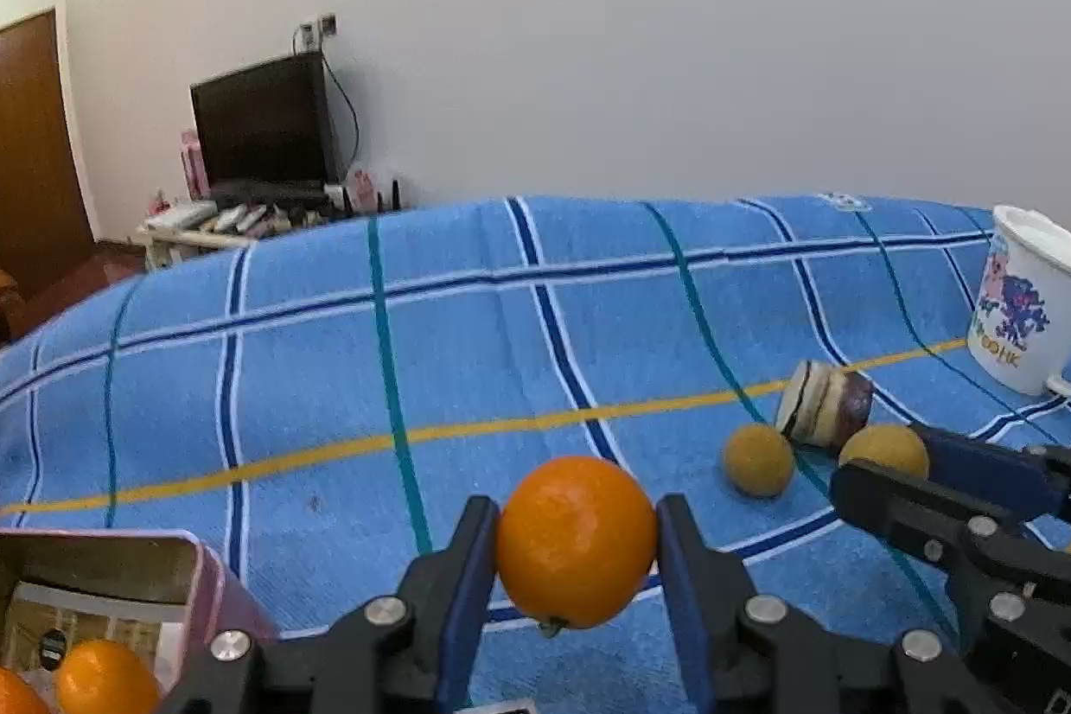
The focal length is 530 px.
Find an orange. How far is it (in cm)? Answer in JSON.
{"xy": [579, 528], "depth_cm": 10.3}
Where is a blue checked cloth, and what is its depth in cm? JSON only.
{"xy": [296, 399], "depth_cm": 20.2}
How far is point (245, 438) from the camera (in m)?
0.19
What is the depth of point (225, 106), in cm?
137.2
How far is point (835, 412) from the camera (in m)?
0.20
